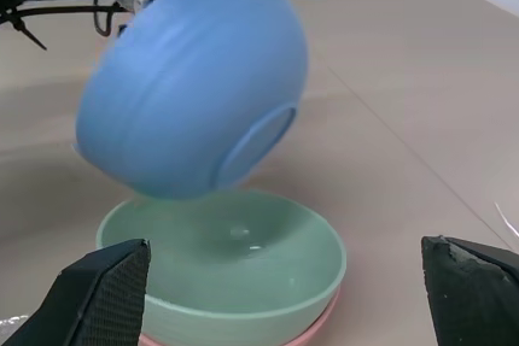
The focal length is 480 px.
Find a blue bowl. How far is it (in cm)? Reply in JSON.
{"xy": [194, 93], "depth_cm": 21.8}
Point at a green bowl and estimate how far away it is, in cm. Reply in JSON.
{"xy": [248, 267], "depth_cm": 32.9}
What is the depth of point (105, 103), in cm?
22.3
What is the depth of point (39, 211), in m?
0.38
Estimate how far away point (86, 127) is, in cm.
23.2
